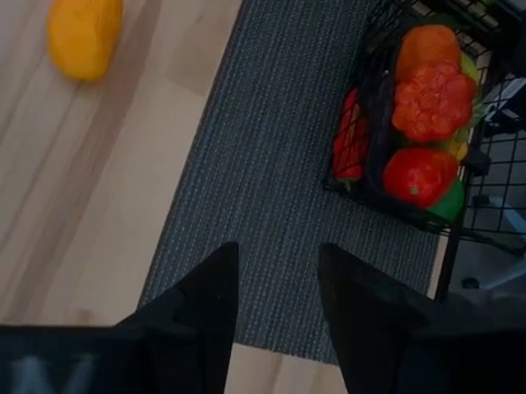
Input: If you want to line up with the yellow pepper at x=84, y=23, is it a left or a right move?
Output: Left.
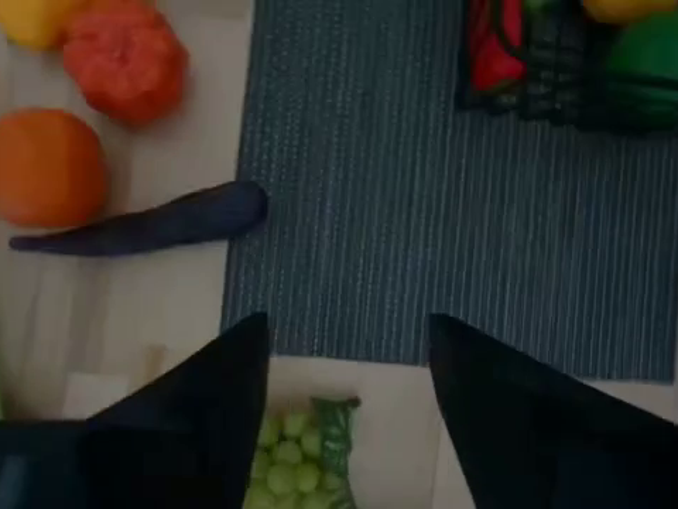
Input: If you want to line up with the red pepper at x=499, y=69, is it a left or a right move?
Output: Right.
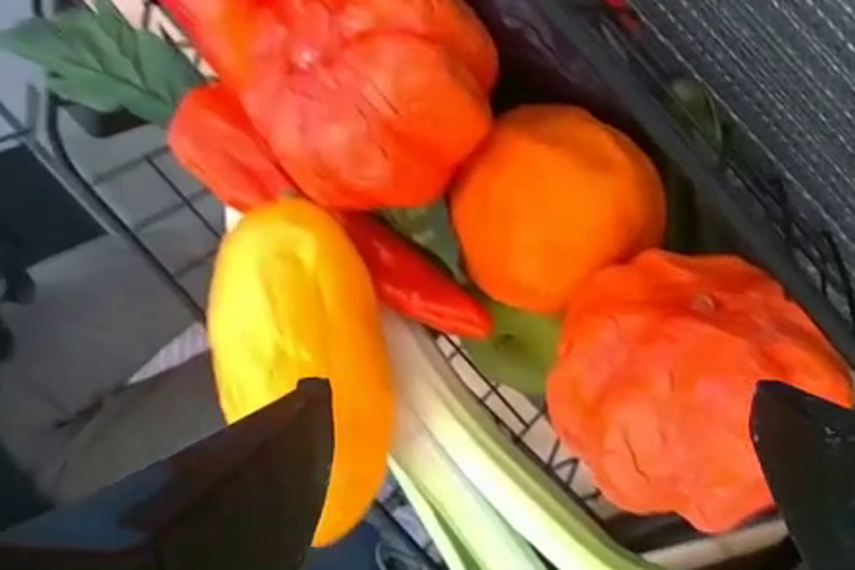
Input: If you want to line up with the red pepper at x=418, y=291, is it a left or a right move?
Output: Left.
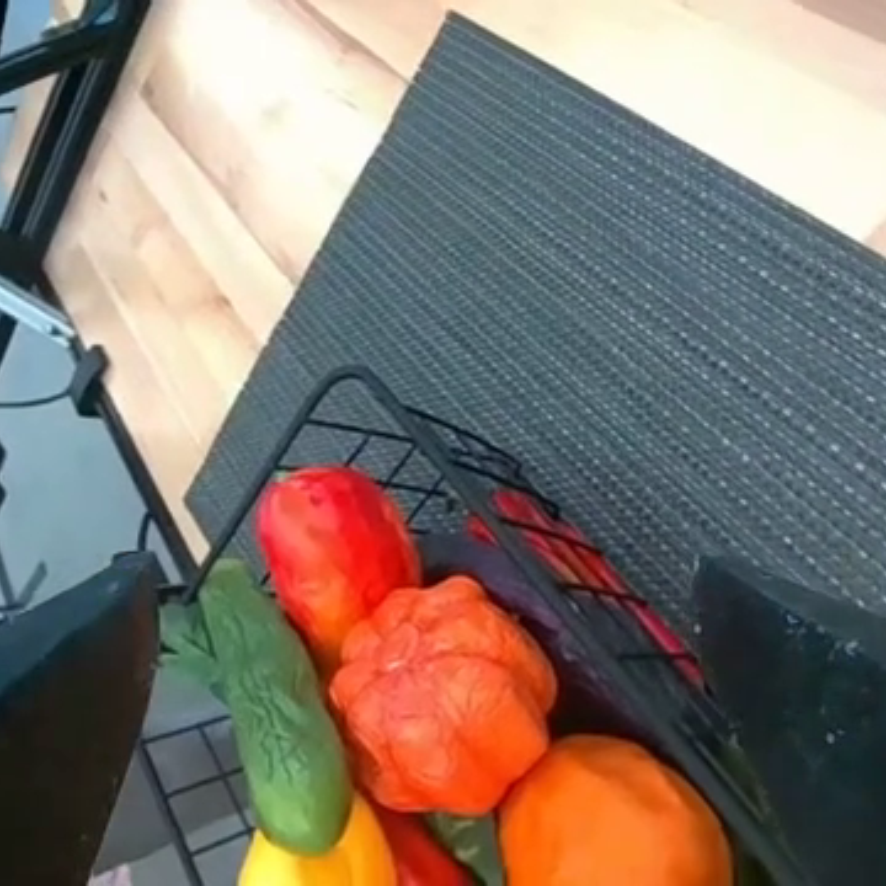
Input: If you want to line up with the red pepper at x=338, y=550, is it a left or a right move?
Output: Left.
